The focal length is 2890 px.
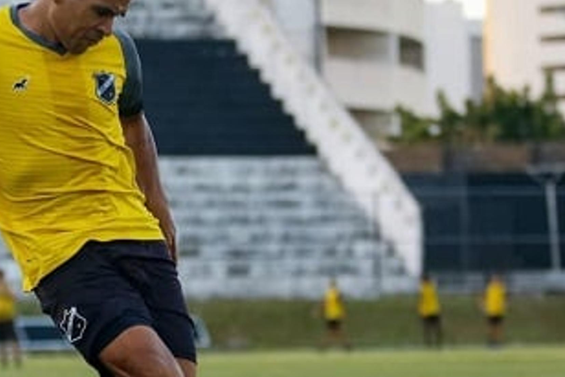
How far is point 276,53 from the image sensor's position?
227ft

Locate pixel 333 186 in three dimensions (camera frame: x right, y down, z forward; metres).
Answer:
(1.12, -0.05, 64.14)

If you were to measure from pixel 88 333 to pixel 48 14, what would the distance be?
3.57 feet

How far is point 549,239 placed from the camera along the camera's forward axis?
62.6 meters

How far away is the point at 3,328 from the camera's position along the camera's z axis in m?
46.2

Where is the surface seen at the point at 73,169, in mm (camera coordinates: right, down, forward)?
(-696, -64, 9595)

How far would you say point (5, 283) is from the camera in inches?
1817

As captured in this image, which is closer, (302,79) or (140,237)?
(140,237)

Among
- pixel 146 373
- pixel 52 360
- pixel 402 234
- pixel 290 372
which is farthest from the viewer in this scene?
pixel 402 234

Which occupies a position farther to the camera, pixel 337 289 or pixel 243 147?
pixel 243 147

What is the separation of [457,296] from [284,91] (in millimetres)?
9790

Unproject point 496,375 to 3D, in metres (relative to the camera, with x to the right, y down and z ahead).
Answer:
(2.72, 2.37, 36.80)

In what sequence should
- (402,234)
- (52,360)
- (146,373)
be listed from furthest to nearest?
(402,234), (52,360), (146,373)

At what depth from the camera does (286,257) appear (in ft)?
201

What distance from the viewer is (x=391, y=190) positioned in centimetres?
6226

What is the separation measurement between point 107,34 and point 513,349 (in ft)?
148

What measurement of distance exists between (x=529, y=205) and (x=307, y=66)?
26.8ft

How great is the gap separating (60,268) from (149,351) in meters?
0.49

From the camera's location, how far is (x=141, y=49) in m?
70.6

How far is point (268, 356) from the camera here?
50794mm

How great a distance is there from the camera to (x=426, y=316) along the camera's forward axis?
54951mm

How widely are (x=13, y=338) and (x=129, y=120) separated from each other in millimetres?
36955

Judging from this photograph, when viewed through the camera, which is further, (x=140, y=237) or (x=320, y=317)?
(x=320, y=317)
